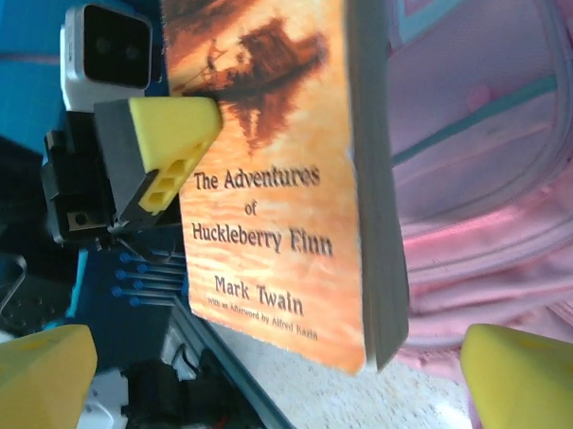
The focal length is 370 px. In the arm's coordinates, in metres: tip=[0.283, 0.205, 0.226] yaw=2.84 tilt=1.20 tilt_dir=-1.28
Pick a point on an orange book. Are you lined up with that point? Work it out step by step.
Orange book: pixel (292, 230)
Where the gripper would land, going straight down: (541, 353)
Error right in the picture ≈ -0.020 m
Error up in the picture ≈ 0.040 m
Picture right, in the arm's axes = (cos(yaw), sin(yaw)) = (cos(2.84), sin(2.84)) = (-0.955, 0.297)
Picture up, in the arm's axes = (-sin(yaw), cos(yaw)) = (-0.297, -0.955)
Move = error right × picture right + error up × picture up = -0.020 × (-0.955, 0.297) + 0.040 × (-0.297, -0.955) = (0.007, -0.044) m
Goal = tip + move = (0.283, 0.205) + (0.007, -0.044) = (0.290, 0.161) m
Distance to move = √(0.007² + (-0.044)²) = 0.045 m
Lined up (within 0.02 m)? 0.045 ≥ 0.02, so no
